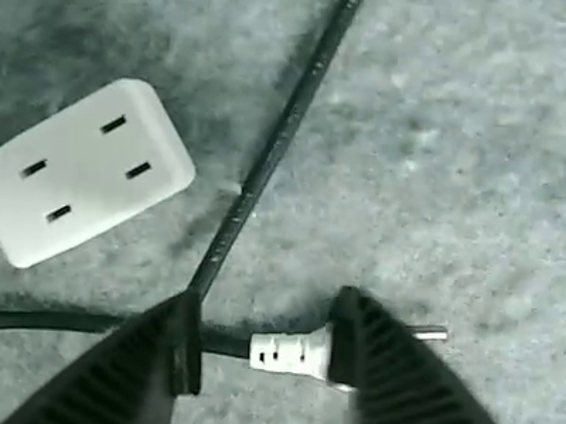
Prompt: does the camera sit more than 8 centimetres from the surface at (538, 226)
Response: yes

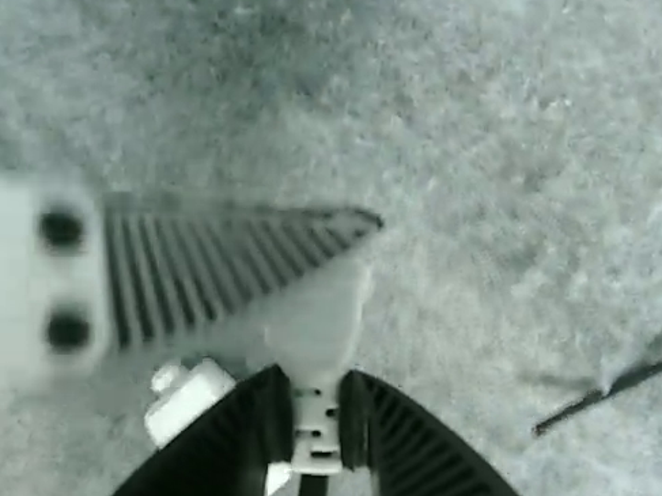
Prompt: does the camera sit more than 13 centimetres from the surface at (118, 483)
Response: yes

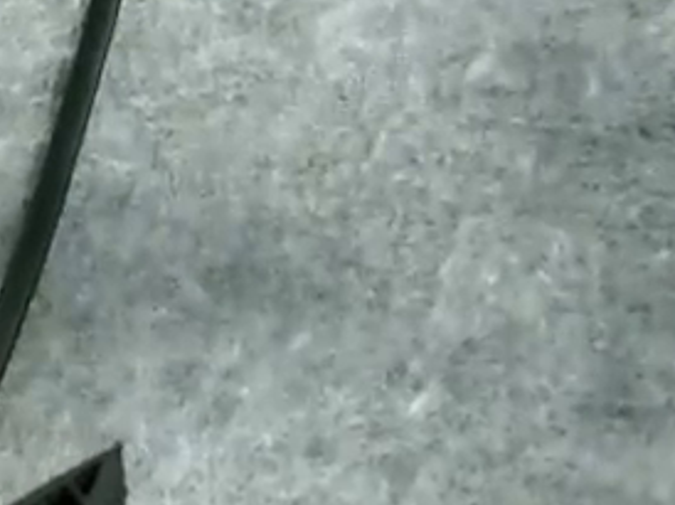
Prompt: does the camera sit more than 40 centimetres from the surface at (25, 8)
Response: no

